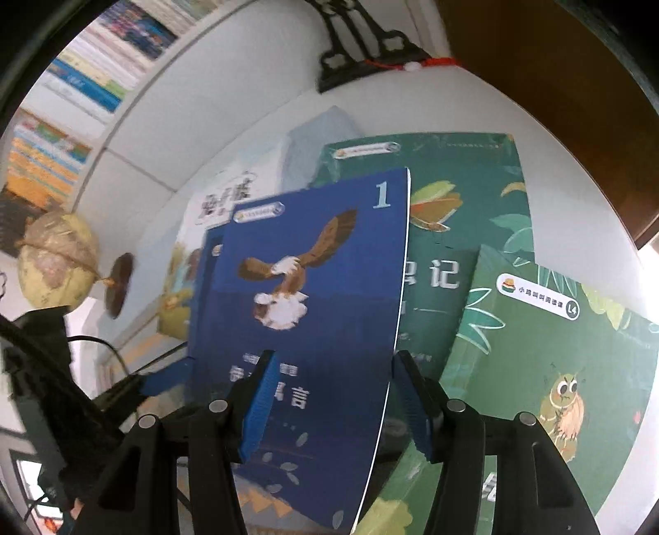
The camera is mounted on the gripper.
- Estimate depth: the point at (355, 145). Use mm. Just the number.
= 192
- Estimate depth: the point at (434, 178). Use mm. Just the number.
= 151
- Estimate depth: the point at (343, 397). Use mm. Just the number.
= 128
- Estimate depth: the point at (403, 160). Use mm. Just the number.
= 166
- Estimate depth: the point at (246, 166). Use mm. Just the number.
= 256
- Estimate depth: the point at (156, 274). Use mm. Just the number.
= 303
